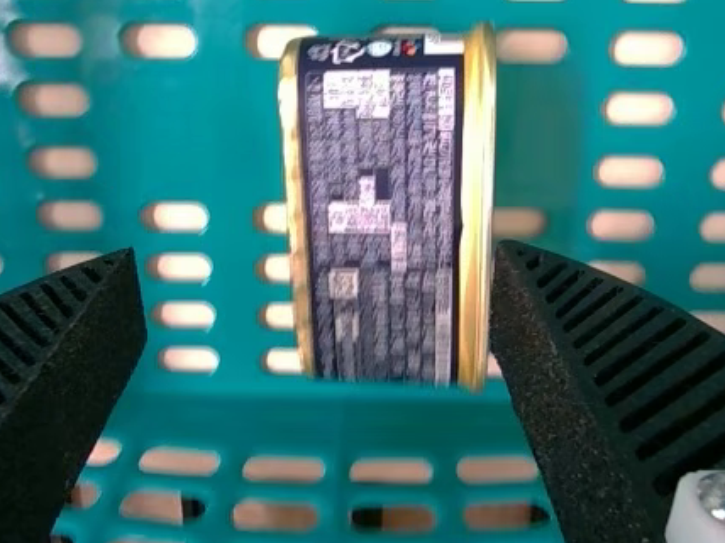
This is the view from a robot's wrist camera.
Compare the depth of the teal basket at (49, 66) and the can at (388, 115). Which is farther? teal basket
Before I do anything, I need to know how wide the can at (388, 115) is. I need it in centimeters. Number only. 5.1
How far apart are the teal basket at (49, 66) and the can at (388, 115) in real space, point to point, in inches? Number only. 4.6
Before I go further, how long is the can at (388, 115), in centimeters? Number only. 8.8
